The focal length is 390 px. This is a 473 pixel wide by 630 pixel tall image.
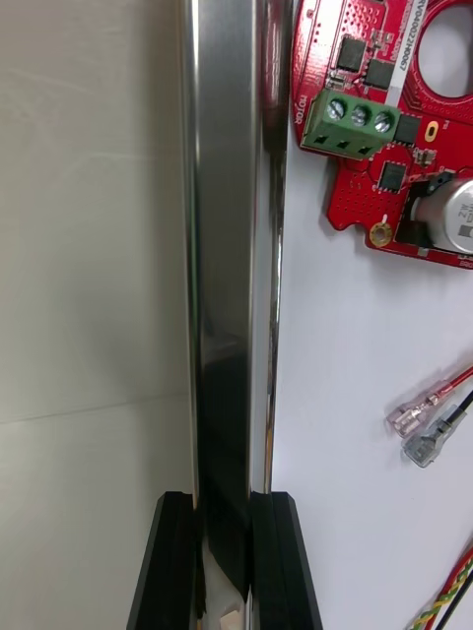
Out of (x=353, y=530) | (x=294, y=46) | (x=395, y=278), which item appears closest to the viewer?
(x=294, y=46)

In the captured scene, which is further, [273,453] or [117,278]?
[273,453]

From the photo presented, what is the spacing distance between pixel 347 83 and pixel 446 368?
3.93 inches

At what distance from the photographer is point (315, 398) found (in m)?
0.134

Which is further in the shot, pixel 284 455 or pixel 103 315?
pixel 284 455

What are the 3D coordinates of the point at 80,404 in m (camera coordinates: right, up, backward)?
(-0.046, -0.028, -0.120)

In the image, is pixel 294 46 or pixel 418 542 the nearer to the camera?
pixel 294 46

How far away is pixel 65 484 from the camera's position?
5.06 inches

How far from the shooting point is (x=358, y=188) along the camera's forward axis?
0.114m

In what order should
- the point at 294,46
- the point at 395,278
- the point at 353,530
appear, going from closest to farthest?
1. the point at 294,46
2. the point at 395,278
3. the point at 353,530

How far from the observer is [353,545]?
0.156 metres

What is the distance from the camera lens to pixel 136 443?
0.418 ft

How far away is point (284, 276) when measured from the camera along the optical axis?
12.0cm

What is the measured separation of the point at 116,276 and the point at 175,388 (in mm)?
40

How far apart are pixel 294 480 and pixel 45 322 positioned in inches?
4.01

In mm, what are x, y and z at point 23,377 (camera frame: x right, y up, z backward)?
(-62, -19, -116)

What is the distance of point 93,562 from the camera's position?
140 mm

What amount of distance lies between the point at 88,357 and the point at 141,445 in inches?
1.38

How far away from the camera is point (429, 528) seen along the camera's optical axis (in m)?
0.160

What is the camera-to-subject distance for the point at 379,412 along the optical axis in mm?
139

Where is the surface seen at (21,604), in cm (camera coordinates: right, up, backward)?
(-7.6, -10.6, -14.1)
